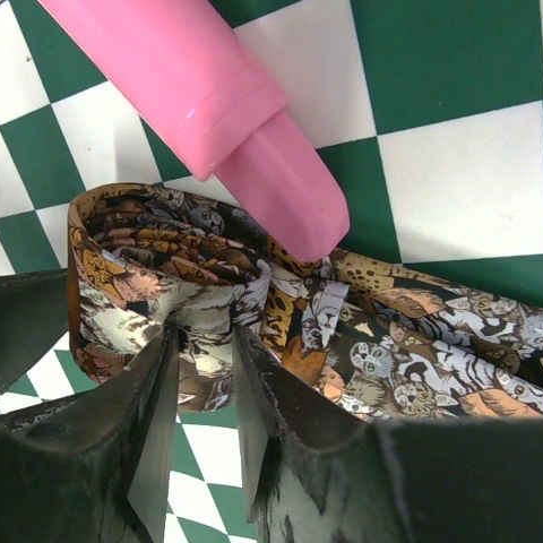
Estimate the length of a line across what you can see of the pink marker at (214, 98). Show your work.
Actual size: about 2.9 cm
Edges: (166, 142), (256, 62)
Apparent size = sqrt((256 - 166)^2 + (142 - 62)^2) = 120 px
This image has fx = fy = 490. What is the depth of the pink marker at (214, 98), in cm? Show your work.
Distance from the camera = focal length * actual size / apparent size = 490 * 2.9 / 120 = 11.8 cm
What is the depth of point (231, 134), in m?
0.116
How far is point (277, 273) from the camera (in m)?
0.151
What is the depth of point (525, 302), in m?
0.127
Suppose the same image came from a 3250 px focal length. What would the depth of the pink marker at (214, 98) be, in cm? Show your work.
Distance from the camera = focal length * actual size / apparent size = 3250 * 2.9 / 120 = 78.5 cm
